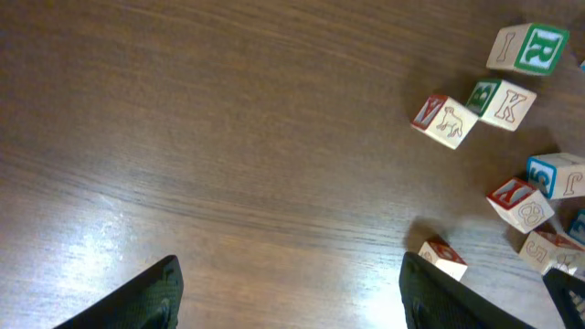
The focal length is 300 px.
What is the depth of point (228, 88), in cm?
23.9
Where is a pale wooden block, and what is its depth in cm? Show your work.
Position in the image: (445, 120)
Edges: (423, 106), (466, 135)
Size in pixels = sqrt((466 - 423)**2 + (135 - 106)**2) = 52 px
Actual size ~ 3.9 cm
Distance = focal length * actual size / size in pixels = 300 * 3.9 / 52 = 22.5 cm
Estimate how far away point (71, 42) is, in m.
0.23
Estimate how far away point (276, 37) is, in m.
0.23
